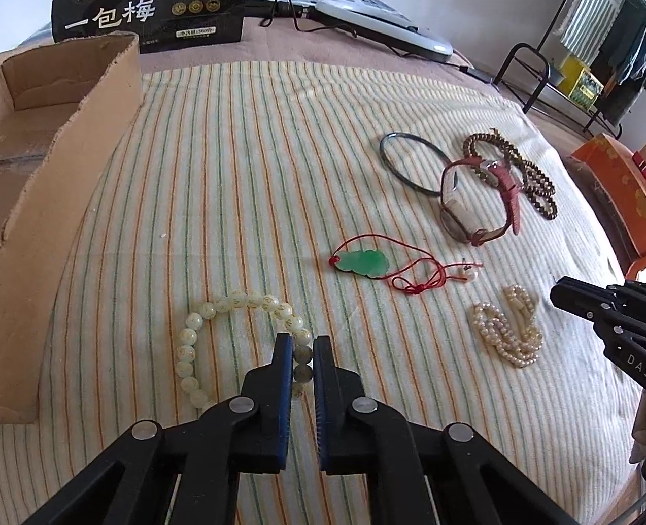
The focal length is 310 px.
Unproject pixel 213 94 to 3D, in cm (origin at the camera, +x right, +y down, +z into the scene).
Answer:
(-8.9, -14.1, 22.2)

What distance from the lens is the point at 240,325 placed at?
137 mm

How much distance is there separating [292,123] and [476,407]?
0.227 meters

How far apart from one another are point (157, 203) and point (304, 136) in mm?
115

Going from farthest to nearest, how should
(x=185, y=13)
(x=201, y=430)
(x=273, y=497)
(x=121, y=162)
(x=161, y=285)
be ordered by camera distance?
1. (x=185, y=13)
2. (x=121, y=162)
3. (x=161, y=285)
4. (x=273, y=497)
5. (x=201, y=430)

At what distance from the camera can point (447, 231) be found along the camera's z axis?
0.203 meters

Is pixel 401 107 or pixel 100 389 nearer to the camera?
pixel 100 389

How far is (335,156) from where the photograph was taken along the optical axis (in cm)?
21.0

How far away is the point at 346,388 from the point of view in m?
0.085

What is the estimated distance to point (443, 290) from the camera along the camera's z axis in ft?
0.581

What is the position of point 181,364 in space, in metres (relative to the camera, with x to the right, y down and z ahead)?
(-0.059, 0.043, 0.118)

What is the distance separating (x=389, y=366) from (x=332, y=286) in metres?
0.050

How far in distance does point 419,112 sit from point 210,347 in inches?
10.92

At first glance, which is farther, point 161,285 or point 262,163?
point 262,163

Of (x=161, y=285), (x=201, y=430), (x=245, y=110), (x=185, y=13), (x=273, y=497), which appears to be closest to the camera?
(x=201, y=430)

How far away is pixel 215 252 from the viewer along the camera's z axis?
0.152 metres

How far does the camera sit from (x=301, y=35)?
0.349m

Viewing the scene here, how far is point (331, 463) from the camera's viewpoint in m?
0.061

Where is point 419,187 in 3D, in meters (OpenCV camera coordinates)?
(0.070, -0.054, 0.213)

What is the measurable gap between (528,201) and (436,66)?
28.8 centimetres

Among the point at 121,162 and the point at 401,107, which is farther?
the point at 401,107

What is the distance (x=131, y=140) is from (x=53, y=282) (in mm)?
119

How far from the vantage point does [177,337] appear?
12.6cm
